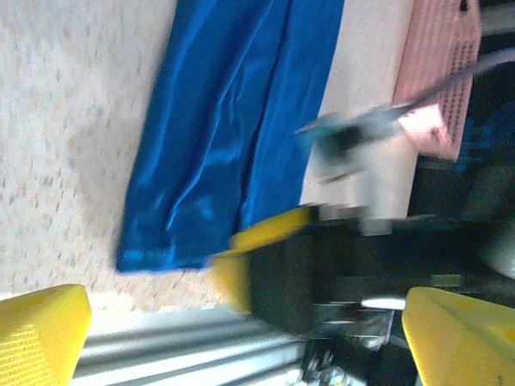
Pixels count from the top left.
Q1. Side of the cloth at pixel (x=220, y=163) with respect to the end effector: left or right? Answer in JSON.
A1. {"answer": "left"}

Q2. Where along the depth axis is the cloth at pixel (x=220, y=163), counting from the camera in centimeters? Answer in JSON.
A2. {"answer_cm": 30.8}

